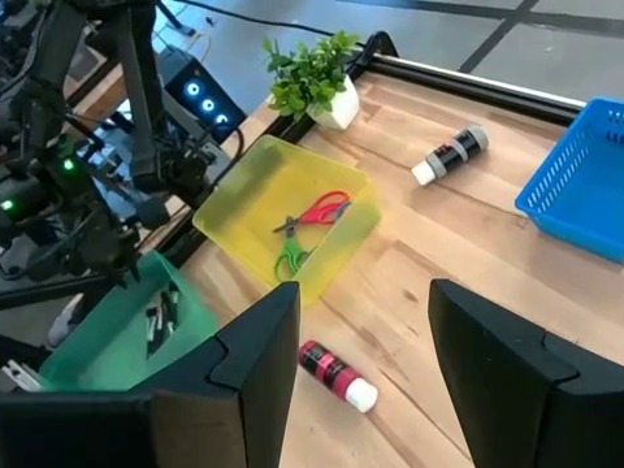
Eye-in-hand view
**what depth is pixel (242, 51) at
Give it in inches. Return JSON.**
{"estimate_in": 123.9}

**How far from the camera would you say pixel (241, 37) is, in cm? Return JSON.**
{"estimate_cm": 331.8}

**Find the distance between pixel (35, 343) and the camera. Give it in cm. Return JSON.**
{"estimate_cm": 71.0}

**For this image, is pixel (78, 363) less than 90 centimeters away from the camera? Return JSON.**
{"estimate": true}

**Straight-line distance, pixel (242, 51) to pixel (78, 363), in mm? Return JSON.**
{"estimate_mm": 2912}

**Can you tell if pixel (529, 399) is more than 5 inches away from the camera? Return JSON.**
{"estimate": false}

